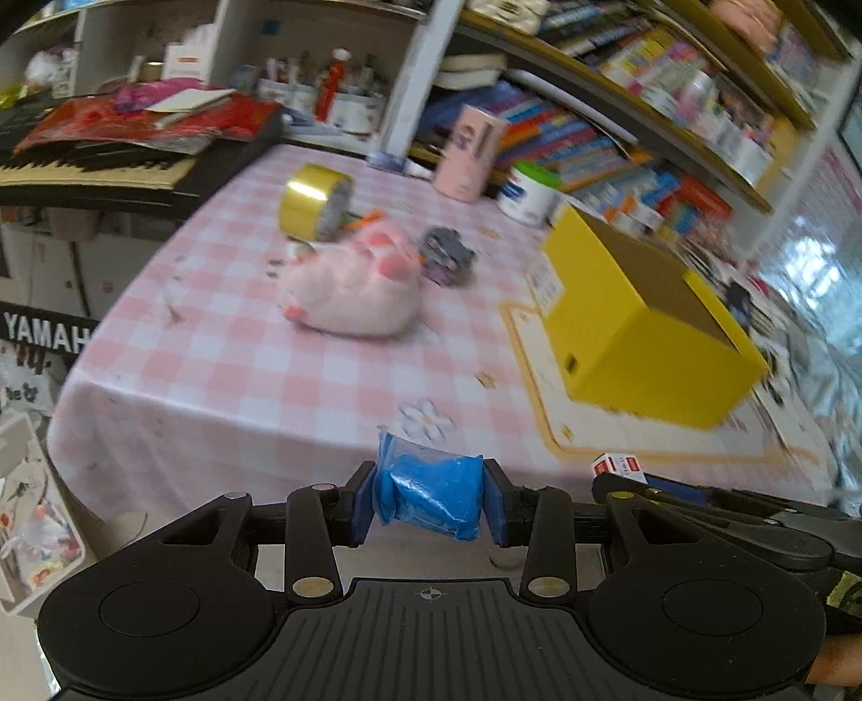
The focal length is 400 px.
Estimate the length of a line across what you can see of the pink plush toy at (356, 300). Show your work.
Real size ≈ 7.6 cm
Edges: (332, 246), (372, 335)
Size in pixels = sqrt((372 - 332)^2 + (335 - 246)^2) = 98 px
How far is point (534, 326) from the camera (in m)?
0.439
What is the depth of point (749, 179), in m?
0.669
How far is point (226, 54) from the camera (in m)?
0.552
